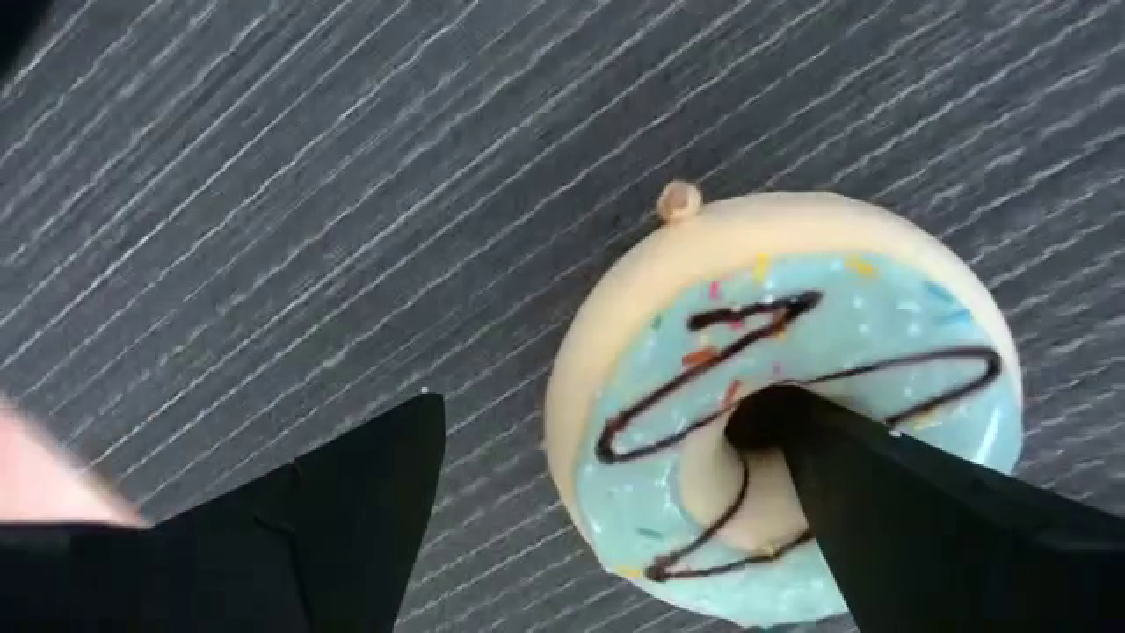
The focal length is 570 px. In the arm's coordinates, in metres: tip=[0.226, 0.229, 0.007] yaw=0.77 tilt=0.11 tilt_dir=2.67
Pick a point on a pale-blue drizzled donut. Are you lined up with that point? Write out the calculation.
Pale-blue drizzled donut: at (665, 387)
Spot straight below the gripper: (619, 421)
Gap right in the picture ≈ 0.006 m
Gap up in the picture ≈ 0.012 m
Picture right, in the arm's axes = (cos(yaw), sin(yaw)) = (cos(0.77), sin(0.77)) = (0.718, 0.696)
Picture up, in the arm's axes = (-sin(yaw), cos(yaw)) = (-0.696, 0.718)
Move = gap right * picture right + gap up * picture up = 0.006 * (0.718, 0.696) + 0.012 * (-0.696, 0.718) = (-0.004, 0.013) m
Target = tip + move = (0.226, 0.229) + (-0.004, 0.013) = (0.222, 0.242) m
Distance to move = sqrt((-0.004)^2 + 0.013^2) = 0.014 m
Lined up (within 0.02 m)? 0.014 < 0.02, so yes
